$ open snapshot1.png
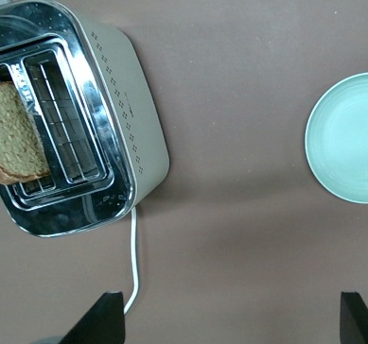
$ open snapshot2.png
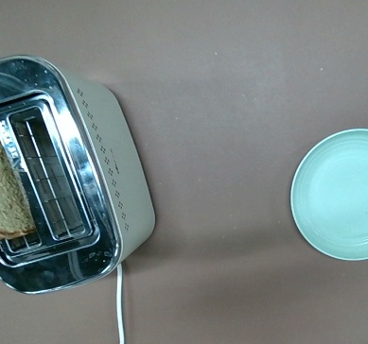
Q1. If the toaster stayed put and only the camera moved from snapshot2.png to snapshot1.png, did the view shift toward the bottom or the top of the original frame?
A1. the bottom

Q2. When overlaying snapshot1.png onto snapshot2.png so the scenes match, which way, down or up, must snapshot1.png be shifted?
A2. down

